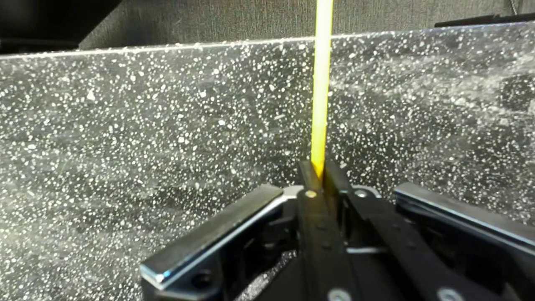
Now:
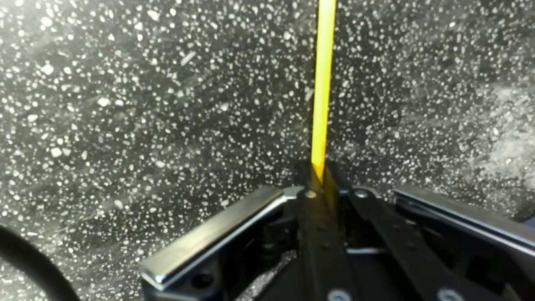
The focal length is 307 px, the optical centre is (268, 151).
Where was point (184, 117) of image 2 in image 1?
[263, 150]
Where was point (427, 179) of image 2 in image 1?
hidden
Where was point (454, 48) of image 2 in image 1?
[449, 174]
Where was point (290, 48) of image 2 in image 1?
[342, 134]
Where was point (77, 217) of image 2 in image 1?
[171, 183]
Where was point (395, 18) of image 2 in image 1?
[414, 141]
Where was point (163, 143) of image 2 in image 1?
[243, 160]
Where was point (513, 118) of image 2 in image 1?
hidden
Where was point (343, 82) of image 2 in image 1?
[368, 167]
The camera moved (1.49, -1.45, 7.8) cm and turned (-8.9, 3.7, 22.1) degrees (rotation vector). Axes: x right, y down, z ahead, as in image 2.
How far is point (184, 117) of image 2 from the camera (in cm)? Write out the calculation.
Match in image 1: (263, 150)
Lens distortion: small
Corrected for the turn = (263, 150) rotated by (8.9, -3.7, -22.1) degrees = (234, 109)
Parallax in x = 234 - 184 = 50 px
Pixels from centre = 234 - 268 = -34 px
Depth = (focal length * move right - pixels from centre * move ahead) / parallax = (307 * 1.49 - (-34) * 7.8) / 50 = (457.43 - (-265.2)) / 50 = 722.63 / 50 = 14.5 cm
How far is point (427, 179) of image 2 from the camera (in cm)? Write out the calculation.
Match in image 1: hidden, so can't triangulate
Depth ~ 19.7 cm
